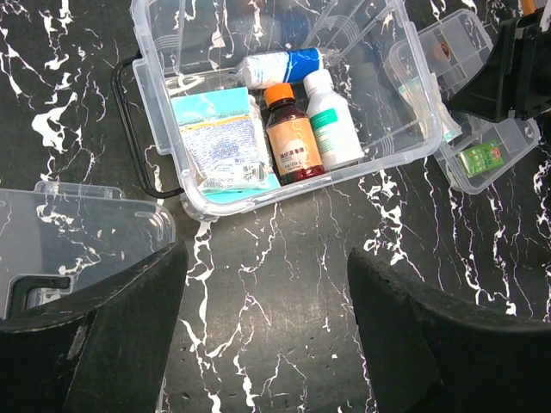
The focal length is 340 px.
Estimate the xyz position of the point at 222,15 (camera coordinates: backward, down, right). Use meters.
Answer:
(-0.362, -0.209, -0.051)

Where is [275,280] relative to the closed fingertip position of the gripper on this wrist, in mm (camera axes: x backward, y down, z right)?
(-199, 54, 8)

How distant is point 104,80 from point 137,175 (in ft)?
0.317

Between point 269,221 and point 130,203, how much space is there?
0.136 metres

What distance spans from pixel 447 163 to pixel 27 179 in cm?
45.5

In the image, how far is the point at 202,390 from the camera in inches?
12.51

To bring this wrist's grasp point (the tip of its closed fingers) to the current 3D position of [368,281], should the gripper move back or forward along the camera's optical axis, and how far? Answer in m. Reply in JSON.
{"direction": "back", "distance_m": 0.034}

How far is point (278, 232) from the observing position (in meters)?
0.354

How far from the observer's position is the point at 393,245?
1.287 ft

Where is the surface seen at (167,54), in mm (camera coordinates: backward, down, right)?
(-305, -140, -93)

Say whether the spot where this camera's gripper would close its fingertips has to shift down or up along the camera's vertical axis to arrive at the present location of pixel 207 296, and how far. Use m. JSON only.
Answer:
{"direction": "down", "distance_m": 0.066}

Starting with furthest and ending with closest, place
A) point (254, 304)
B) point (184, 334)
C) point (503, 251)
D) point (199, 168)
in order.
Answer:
point (503, 251), point (254, 304), point (184, 334), point (199, 168)

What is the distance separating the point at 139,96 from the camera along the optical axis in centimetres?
32.9

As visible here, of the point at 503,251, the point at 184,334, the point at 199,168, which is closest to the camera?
the point at 199,168

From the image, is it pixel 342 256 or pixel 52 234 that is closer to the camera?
pixel 52 234

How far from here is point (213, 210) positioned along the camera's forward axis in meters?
0.224

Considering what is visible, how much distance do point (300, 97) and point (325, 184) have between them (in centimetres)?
16.9

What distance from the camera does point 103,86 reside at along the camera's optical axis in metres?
0.320

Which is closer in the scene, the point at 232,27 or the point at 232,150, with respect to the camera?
the point at 232,150

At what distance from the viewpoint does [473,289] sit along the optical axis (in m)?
0.419

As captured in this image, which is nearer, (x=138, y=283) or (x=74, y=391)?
(x=74, y=391)

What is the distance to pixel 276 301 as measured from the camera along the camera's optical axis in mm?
347

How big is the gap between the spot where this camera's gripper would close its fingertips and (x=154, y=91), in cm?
14.1

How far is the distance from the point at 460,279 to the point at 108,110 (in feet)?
1.444

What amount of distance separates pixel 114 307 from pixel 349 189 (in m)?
0.331

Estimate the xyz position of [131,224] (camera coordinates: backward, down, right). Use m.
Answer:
(-0.315, 0.015, -0.129)

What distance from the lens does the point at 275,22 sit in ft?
1.245
